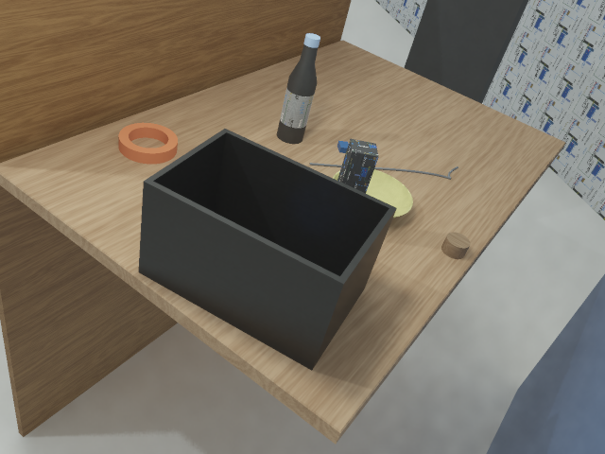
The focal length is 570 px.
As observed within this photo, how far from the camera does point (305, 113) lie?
3.997 feet

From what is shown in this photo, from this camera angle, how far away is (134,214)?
0.963m

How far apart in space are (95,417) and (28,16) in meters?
1.117

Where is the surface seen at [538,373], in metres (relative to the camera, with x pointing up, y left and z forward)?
(-0.443, -0.715, 1.759)

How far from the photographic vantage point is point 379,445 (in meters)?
1.726

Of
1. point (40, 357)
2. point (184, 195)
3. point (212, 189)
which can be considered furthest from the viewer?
point (40, 357)

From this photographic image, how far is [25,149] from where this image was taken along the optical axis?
1.038 metres

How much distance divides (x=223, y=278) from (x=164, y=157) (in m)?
0.402

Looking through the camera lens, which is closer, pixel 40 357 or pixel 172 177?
pixel 172 177

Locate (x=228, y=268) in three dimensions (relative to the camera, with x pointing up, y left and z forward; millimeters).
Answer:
(-55, 100, 767)

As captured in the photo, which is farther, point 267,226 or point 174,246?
point 267,226

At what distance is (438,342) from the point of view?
2.111m

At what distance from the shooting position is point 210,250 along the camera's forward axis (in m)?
0.765

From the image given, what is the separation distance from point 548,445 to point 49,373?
3.828ft

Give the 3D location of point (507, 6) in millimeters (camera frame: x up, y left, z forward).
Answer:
(700, -648, 1834)

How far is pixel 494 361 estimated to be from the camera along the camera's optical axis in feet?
6.891

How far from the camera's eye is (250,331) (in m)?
0.811

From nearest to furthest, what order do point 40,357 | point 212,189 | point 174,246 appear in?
point 174,246, point 212,189, point 40,357

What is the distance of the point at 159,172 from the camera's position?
0.781 meters

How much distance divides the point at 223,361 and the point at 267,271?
3.873 ft

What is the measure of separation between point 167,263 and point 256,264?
157 mm

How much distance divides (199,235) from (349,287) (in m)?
0.209
